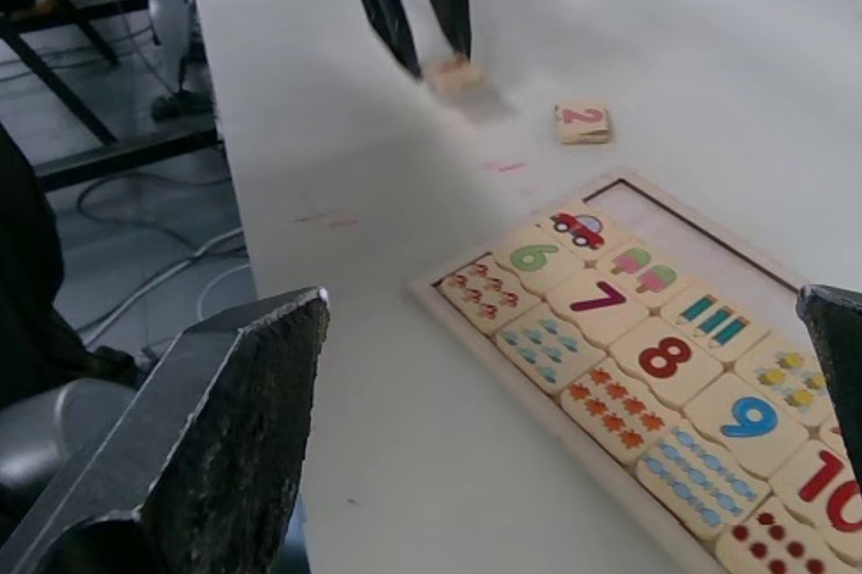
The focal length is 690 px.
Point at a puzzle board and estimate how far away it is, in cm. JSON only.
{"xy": [641, 330], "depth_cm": 26.4}
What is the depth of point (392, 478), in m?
0.230
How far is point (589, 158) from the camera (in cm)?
35.4
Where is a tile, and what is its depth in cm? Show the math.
Pixel: (727, 411)
Edge pixels: (704, 390), (787, 458)
Span in the image = sqrt((787 - 704)^2 + (458 - 390)^2) = 107 px
Actual span ≈ 3.4 cm
Depth = focal length * actual span / span in the image = 690 * 3.4 / 107 = 21.9 cm
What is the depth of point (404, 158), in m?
0.363
